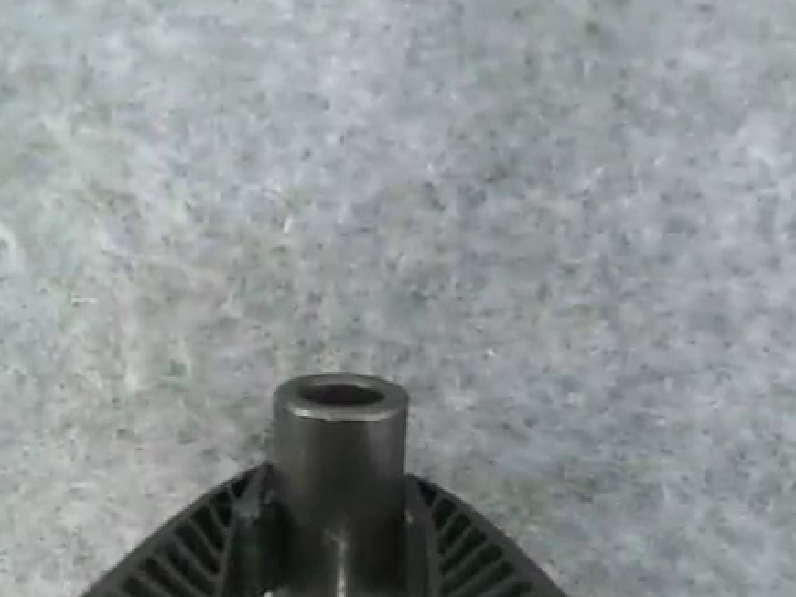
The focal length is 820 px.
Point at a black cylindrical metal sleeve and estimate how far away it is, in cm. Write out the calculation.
Location: (339, 425)
Edge pixels: (283, 508), (402, 513)
Apparent span = √((402 - 283)² + (513 - 508)²) = 119 px
Physical span ≈ 1.7 cm
Depth = focal length × physical span / apparent span = 820 × 1.7 / 119 = 11.7 cm
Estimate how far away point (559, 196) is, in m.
0.141
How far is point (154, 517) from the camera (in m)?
0.142
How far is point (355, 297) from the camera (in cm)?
14.2
